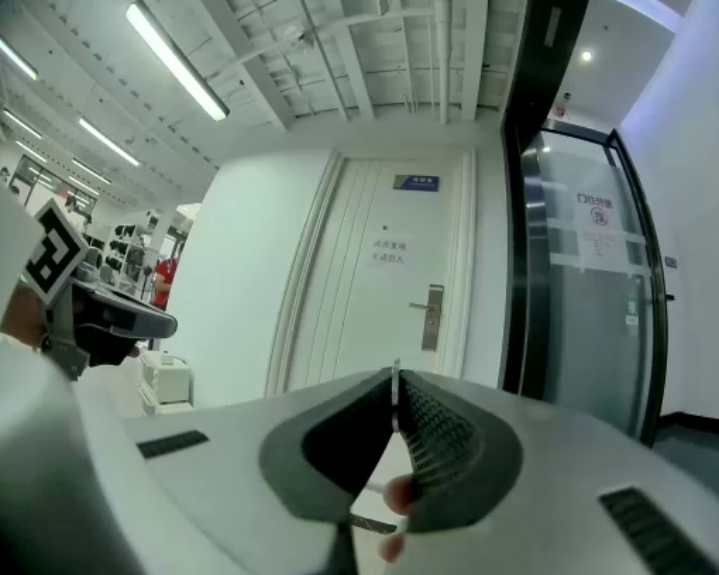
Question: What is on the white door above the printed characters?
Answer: A small blue and grey sign

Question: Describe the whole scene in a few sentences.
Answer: A gripper with dark, textured fingers is in the foreground, facing a closed white door with a metal handle in a bright indoor space. To the right is a dark-framed glass door with a paper notice on it, and to the left is an open area with shelves and a person in red. Long lights and exposed beams run across the white ceiling.

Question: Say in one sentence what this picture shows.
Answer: A wide-angle view past a gripper shows a closed white door beside a black-framed glass door in a brightly lit building.

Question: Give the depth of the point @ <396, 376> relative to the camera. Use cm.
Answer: 10.2

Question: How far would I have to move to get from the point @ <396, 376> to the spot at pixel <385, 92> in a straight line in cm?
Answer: 221.5

